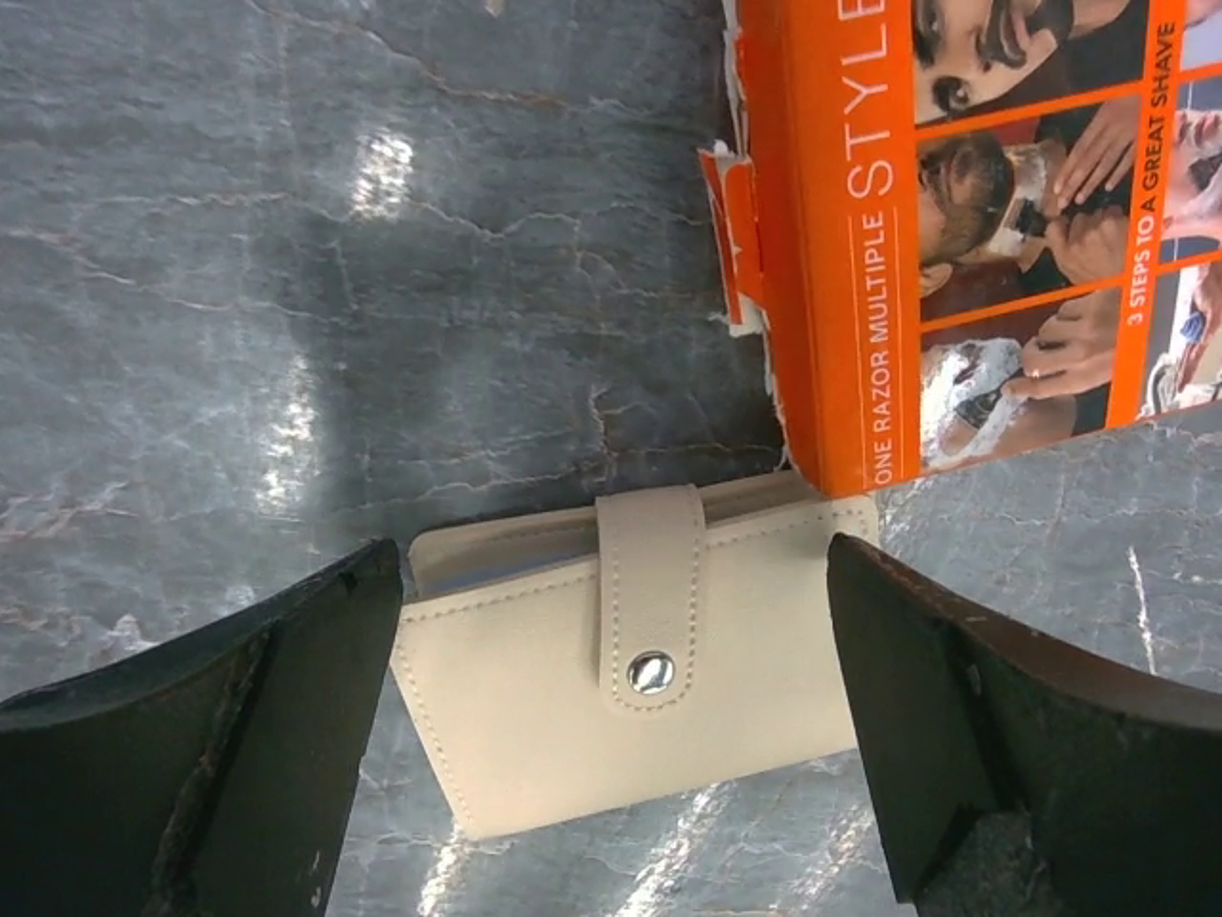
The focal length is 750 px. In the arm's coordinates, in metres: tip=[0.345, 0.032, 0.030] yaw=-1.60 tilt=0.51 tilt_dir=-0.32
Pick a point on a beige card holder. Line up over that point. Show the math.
Beige card holder: at (655, 660)
Spot straight below the gripper: (612, 559)
Gap right in the picture ≈ 0.008 m
Gap up in the picture ≈ -0.023 m
Picture right, in the arm's axes = (cos(yaw), sin(yaw)) = (cos(-1.60), sin(-1.60)) = (-0.029, -1.000)
Picture up, in the arm's axes = (-sin(yaw), cos(yaw)) = (1.000, -0.029)
Move = gap right · picture right + gap up · picture up = 0.008 · (-0.029, -1.000) + (-0.023) · (1.000, -0.029) = (-0.023, -0.007) m
New position = tip + move = (0.345, 0.032) + (-0.023, -0.007) = (0.322, 0.025) m
Distance to move = √((-0.023)² + (-0.007)²) = 0.024 m
Lined up to begin with (within 0.02 m)? 0.024 ≥ 0.02, so no
